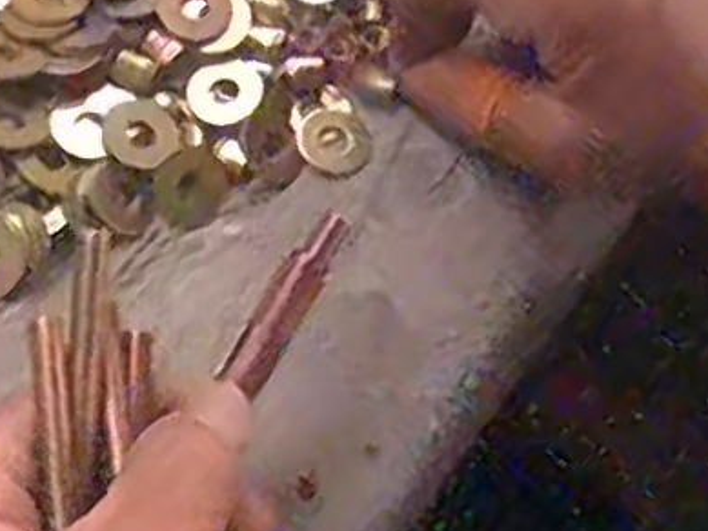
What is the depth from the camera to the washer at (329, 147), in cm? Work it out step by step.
Opposite edges: (295, 143), (373, 143)
Physical span across the view ≈ 2.2 cm
Apparent span = 373 - 295 = 78 px
Focal length ≈ 1120 px
Depth = focal length * physical span / apparent span = 1120 * 2.2 / 78 = 31.6 cm
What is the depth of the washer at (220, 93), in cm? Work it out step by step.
Opposite edges: (184, 91), (265, 91)
Physical span across the view ≈ 2.2 cm
Apparent span = 265 - 184 = 81 px
Depth = focal length * physical span / apparent span = 1120 * 2.2 / 81 = 30.4 cm
